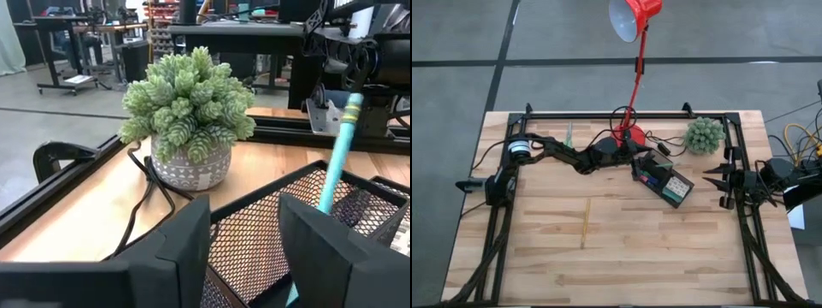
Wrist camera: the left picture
Question: Which side of the fingers is the teal pen at (338, 154) on, and how far over, in centimetres? Use a full sentence.
Answer: Lining my fingers up with the teal pen at (338, 154) takes a sideways move of 5.3 centimetres right.

Question: What is the projected distance from the fingertips to the teal pen at (338, 154) along the approach direction, in centimetres? Use a full sentence.
Answer: Counting only the direction the gripper points, the teal pen at (338, 154) is ahead of the jaw tips by 4.2 centimetres.

